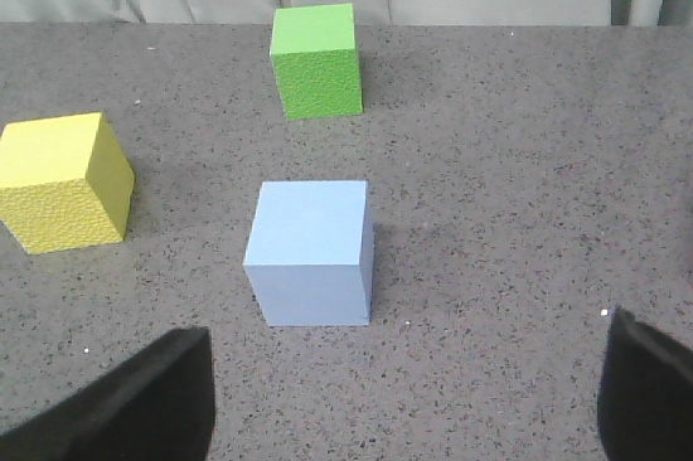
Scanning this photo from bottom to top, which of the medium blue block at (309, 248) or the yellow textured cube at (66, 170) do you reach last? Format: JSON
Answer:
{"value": "the yellow textured cube"}
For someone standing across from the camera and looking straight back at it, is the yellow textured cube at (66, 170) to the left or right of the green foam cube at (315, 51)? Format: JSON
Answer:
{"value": "right"}
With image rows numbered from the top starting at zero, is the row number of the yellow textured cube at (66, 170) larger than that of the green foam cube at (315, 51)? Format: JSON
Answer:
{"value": "yes"}
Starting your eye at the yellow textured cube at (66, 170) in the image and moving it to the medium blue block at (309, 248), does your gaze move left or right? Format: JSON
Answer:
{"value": "right"}
